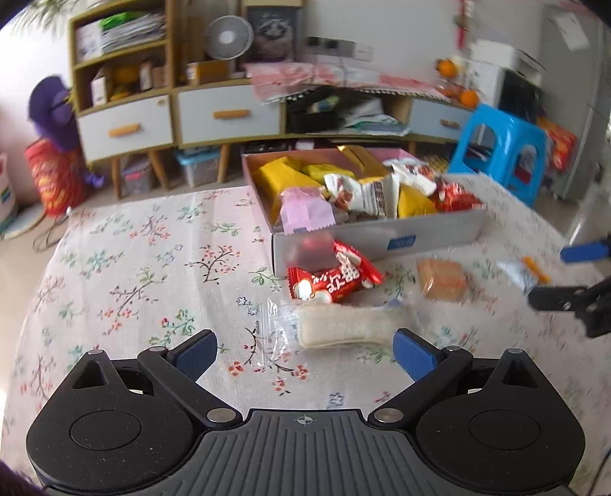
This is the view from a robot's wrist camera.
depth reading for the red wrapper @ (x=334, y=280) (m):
0.215
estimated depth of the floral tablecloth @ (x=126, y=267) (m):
0.249
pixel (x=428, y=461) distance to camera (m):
0.043
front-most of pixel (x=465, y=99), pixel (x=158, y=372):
pixel (x=158, y=372)
